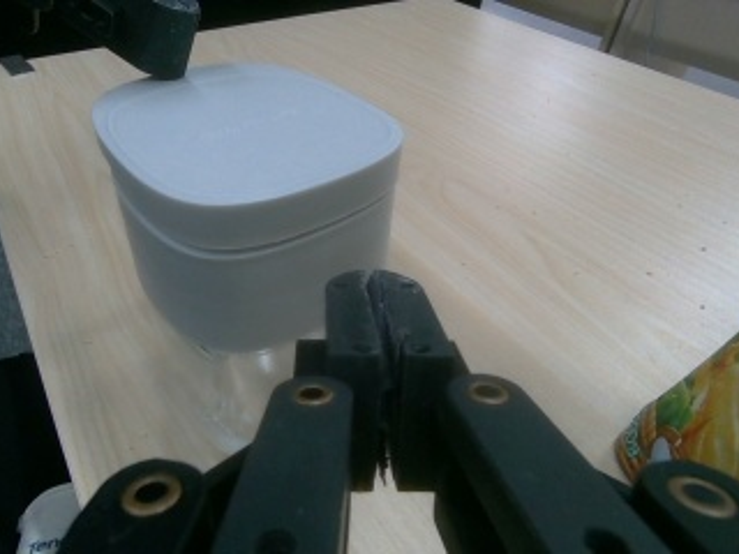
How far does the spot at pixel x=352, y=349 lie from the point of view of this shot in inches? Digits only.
3.1
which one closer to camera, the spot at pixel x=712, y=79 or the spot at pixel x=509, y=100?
spot at pixel x=509, y=100
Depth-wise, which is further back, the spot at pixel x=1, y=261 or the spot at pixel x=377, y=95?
spot at pixel x=1, y=261
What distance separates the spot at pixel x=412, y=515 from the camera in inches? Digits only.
7.0
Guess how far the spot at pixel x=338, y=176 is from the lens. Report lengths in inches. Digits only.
4.7
